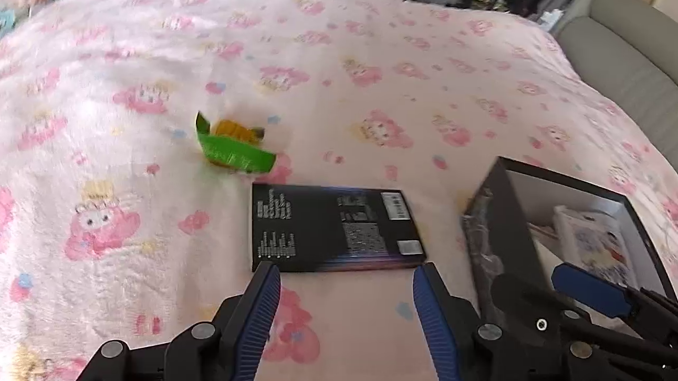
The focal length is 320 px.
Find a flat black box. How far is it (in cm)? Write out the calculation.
Position in the image: (336, 229)
Edges: (250, 227), (419, 233)
Size in pixels = √((419 - 250)² + (233 - 227)²) = 169 px
Real size ≈ 17.9 cm
Distance = focal length × real size / size in pixels = 320 × 17.9 / 169 = 33.9 cm
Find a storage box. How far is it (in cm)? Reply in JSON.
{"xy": [499, 213], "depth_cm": 33.3}
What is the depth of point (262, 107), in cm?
44.8
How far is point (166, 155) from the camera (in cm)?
33.2
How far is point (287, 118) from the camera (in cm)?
44.4
